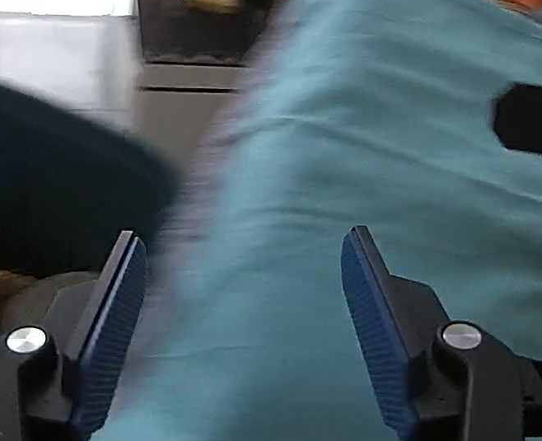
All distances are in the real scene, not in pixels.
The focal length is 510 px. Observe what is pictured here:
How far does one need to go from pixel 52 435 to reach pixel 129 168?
21.4 centimetres

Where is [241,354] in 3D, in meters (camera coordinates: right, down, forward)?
(-0.009, 0.044, 0.162)

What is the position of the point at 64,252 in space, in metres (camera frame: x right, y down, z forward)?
(-0.134, 0.025, 0.313)

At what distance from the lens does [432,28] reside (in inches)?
13.04

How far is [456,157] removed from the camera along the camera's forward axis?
23.4 cm

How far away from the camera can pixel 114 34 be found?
1.523 metres

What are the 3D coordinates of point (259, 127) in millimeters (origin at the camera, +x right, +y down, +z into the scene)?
(-6, -46, 248)

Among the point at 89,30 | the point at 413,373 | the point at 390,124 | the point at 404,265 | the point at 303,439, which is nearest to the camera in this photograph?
the point at 413,373

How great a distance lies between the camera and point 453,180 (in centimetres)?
22.0

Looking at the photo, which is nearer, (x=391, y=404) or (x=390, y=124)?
(x=391, y=404)

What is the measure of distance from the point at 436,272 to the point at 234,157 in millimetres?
109

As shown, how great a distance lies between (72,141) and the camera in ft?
0.889

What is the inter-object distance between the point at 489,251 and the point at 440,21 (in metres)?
0.221

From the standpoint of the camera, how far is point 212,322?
0.171 meters

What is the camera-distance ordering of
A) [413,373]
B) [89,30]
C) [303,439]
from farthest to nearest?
[89,30] → [303,439] → [413,373]

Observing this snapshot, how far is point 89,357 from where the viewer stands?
3.11 inches

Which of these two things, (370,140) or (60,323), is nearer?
(60,323)

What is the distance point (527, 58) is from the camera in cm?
35.8

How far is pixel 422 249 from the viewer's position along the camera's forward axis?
0.193 metres

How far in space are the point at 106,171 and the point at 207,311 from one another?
0.134m

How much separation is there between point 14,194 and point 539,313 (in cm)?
30.0

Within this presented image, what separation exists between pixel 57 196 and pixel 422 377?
266 mm

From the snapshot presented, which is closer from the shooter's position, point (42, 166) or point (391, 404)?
point (391, 404)
